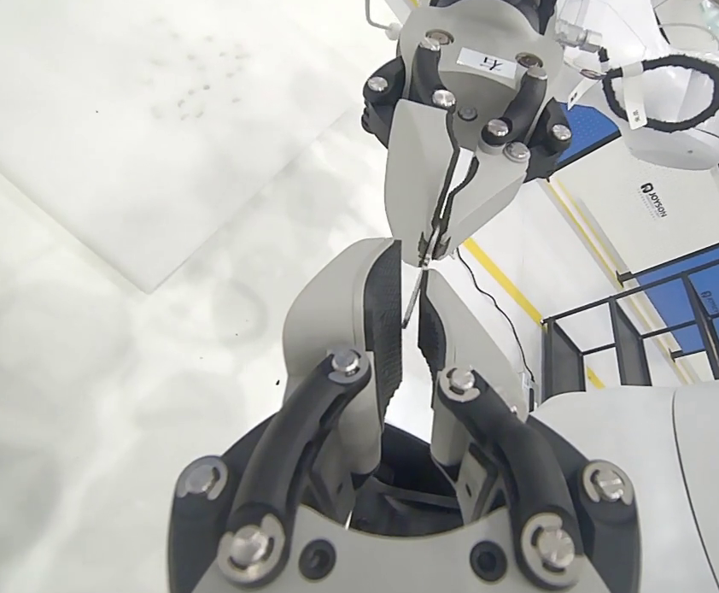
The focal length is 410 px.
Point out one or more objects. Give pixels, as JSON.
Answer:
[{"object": "single key", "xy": [416, 293]}]

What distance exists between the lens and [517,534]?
0.060m

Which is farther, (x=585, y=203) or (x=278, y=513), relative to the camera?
(x=585, y=203)

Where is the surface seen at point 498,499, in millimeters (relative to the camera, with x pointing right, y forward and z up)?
(25, 71, -36)

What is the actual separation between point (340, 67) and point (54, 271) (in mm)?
350

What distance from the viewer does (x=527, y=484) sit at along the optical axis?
0.213ft

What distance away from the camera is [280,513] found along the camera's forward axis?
6.7 cm

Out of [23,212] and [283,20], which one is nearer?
[23,212]

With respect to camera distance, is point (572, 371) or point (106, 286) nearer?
point (106, 286)

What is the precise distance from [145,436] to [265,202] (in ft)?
0.555

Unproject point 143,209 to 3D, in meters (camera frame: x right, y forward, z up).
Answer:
(-0.122, 0.240, 0.049)

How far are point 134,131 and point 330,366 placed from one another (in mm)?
230

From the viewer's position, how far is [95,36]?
247 millimetres

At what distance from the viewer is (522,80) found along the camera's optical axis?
155 mm

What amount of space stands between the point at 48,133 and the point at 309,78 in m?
0.239

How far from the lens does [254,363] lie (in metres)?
0.262

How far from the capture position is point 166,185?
25.3cm

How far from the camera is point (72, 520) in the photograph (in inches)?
7.12
